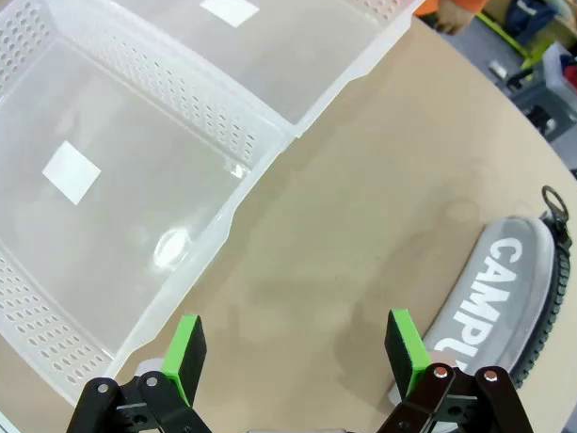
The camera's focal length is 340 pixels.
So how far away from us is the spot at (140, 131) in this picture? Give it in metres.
0.258 metres from the camera.
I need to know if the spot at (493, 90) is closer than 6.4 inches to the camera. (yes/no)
no
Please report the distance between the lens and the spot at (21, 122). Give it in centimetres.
Close to 24.1 centimetres.
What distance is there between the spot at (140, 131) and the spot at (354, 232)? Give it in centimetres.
They're about 19.4 centimetres apart.
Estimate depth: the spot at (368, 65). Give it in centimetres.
The camera is 21.5 centimetres from the spot at (368, 65).
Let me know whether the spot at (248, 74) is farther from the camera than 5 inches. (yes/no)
yes
